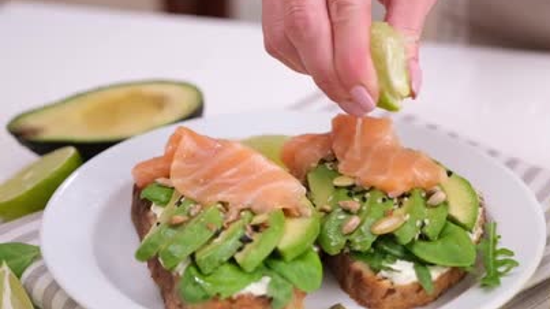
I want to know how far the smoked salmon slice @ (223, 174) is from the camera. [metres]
around 0.742 m
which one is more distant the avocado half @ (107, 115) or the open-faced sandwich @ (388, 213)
the avocado half
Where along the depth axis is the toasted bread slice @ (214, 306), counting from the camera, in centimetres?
around 68.7 cm
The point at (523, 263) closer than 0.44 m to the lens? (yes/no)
no
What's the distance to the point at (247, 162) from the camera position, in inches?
around 29.4 in
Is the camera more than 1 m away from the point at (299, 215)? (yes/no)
no
